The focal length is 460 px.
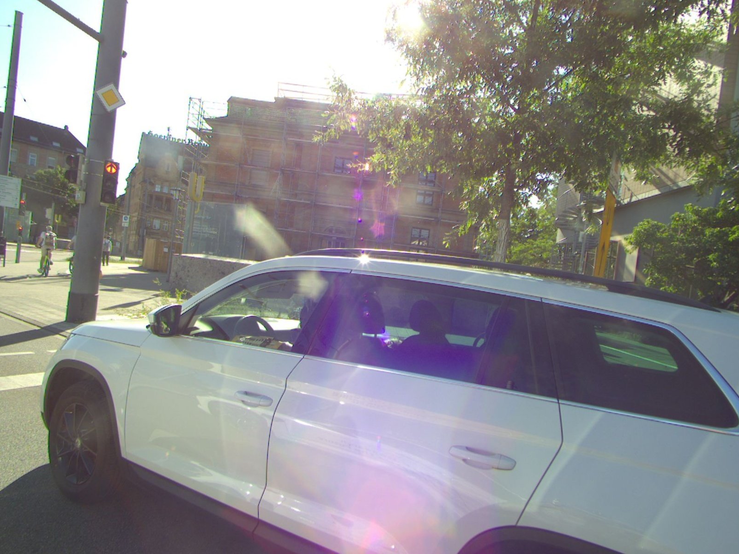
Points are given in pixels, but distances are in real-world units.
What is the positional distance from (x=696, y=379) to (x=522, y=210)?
4.58 metres

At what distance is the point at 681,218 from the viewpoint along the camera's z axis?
1970 cm

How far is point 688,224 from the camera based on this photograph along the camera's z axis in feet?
66.1

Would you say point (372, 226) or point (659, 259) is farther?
point (372, 226)

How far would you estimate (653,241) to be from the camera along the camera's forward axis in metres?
20.8

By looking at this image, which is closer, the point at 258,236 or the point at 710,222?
the point at 710,222

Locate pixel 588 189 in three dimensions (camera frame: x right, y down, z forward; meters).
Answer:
(2.07, -0.79, 4.38)

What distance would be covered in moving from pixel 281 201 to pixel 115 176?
23.7m

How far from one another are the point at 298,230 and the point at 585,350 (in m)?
30.7

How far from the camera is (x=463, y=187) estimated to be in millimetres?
5087

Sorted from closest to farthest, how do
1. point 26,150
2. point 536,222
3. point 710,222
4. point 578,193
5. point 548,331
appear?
point 548,331 < point 578,193 < point 536,222 < point 710,222 < point 26,150

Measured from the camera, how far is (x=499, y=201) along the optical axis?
482cm

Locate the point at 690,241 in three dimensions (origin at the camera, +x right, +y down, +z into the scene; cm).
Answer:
(1361, -144, 1955)

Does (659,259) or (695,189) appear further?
(659,259)

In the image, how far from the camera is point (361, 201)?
104 ft

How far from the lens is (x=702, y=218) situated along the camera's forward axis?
767 inches

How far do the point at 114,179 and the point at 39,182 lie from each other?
7643 cm

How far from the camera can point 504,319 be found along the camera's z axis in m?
1.90

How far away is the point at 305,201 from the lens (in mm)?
31561

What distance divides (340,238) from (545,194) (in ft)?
89.3

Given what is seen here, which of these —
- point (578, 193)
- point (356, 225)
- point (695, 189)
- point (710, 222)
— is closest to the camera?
point (695, 189)

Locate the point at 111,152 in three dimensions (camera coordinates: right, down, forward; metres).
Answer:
(-5.17, -2.39, 9.11)

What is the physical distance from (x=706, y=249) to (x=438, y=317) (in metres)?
22.0
